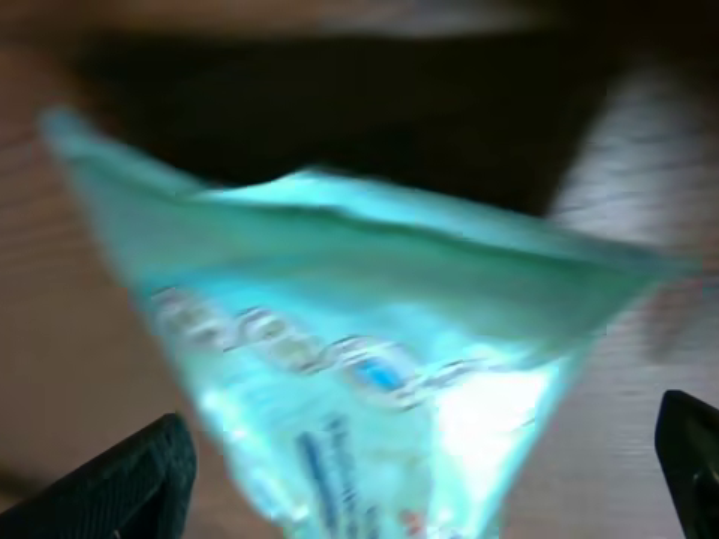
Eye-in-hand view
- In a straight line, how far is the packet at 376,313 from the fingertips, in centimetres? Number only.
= 4.0
